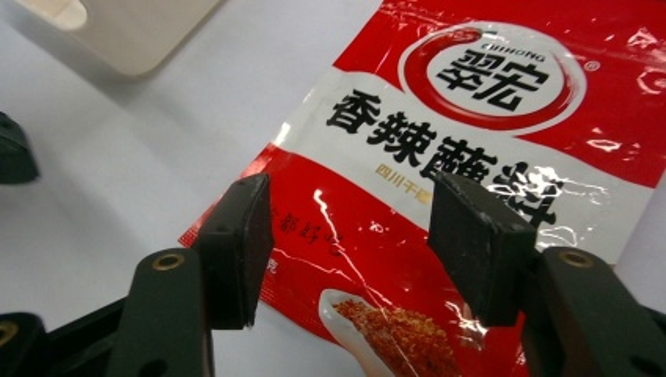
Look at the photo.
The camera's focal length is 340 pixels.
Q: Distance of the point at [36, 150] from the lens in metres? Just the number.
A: 0.246
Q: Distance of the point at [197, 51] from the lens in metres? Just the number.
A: 0.245
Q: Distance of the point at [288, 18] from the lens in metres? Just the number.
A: 0.235
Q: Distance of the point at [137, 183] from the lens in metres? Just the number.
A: 0.207
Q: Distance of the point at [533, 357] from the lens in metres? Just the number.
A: 0.067
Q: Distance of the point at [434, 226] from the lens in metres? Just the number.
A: 0.100
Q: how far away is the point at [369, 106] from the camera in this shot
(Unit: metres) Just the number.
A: 0.176
